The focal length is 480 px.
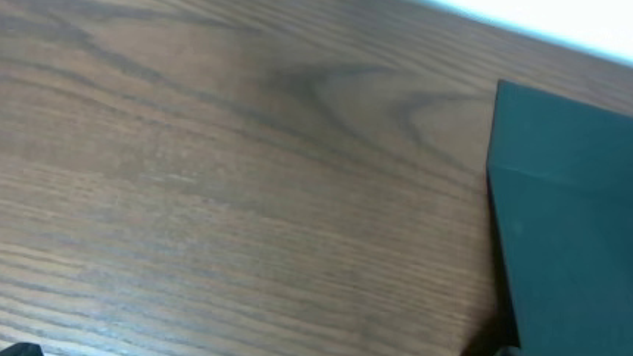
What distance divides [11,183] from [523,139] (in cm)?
41.6

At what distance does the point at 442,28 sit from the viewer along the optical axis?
436mm

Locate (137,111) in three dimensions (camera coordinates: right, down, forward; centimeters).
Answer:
(-13.8, -5.2, 35.7)

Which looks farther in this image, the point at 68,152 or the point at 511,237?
the point at 511,237

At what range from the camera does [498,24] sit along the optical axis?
0.457 meters

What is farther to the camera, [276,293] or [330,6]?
[330,6]

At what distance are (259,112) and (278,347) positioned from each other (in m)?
0.183

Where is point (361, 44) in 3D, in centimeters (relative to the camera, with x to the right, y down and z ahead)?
(3.6, -11.2, 41.4)

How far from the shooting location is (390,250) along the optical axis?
389 mm

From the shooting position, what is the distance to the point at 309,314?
1.193ft

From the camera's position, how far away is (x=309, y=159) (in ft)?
1.264

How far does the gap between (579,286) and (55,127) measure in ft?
1.328

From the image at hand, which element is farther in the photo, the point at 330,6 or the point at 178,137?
the point at 330,6

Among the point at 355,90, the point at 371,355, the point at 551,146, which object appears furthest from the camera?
the point at 551,146

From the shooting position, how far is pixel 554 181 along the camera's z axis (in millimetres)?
433

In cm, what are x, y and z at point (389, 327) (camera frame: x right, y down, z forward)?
(5.6, 11.7, 37.7)

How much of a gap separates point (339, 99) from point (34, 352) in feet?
1.108

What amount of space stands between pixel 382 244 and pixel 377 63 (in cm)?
15.2

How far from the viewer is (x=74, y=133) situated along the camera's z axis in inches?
13.49

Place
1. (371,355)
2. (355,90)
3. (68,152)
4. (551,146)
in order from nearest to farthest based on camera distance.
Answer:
(68,152) < (371,355) < (355,90) < (551,146)

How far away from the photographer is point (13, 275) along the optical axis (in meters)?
0.315

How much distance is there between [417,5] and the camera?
43.3 centimetres

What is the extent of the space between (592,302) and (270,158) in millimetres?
258
